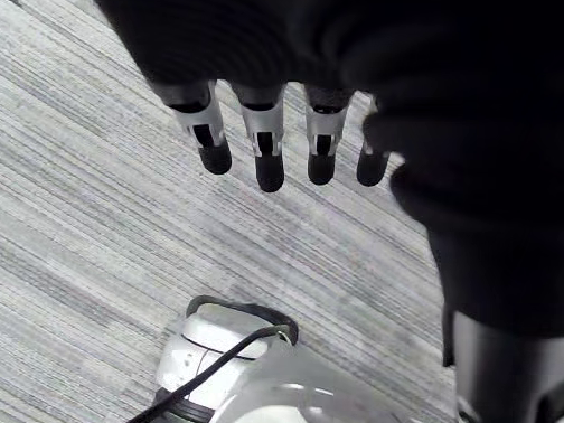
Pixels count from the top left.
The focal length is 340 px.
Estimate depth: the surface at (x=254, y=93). 0.131 metres.
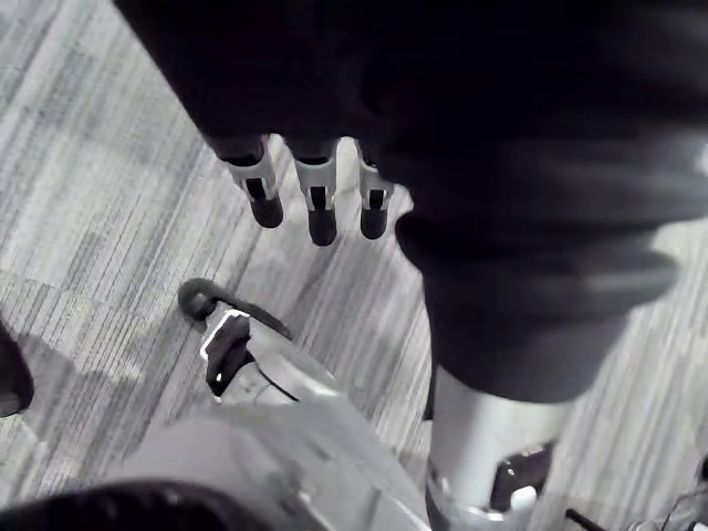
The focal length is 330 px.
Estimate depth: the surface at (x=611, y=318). 0.065 metres.
